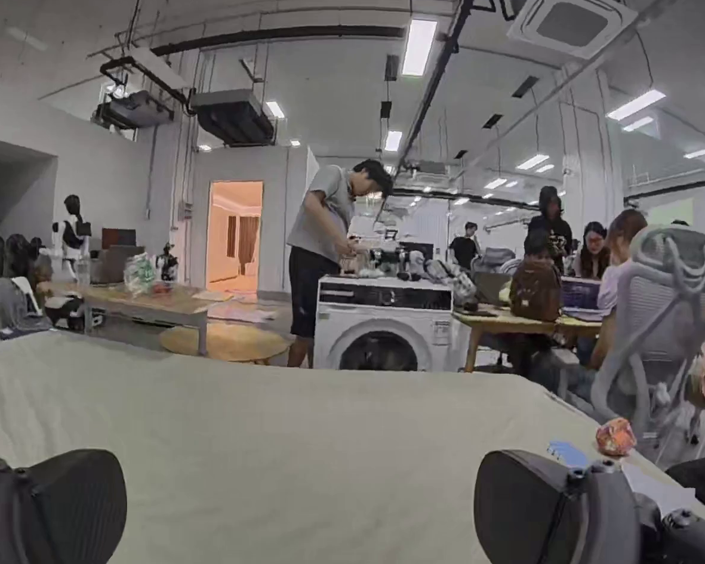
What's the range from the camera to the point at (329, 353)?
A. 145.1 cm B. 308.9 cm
A
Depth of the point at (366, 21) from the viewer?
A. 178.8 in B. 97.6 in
A
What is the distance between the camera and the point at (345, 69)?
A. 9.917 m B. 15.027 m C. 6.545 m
C
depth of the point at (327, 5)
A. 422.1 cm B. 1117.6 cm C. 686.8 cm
A
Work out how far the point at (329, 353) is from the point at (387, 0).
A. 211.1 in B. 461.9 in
A
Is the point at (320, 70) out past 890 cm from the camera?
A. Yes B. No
B
